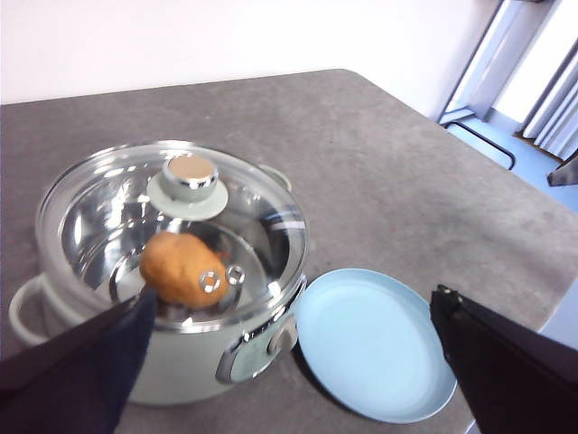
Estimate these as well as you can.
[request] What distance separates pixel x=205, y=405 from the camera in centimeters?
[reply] 40.4 cm
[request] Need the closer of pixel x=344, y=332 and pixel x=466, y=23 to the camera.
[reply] pixel x=344, y=332
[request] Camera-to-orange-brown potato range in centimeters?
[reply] 38.0 cm
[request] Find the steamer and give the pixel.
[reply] x=181, y=371
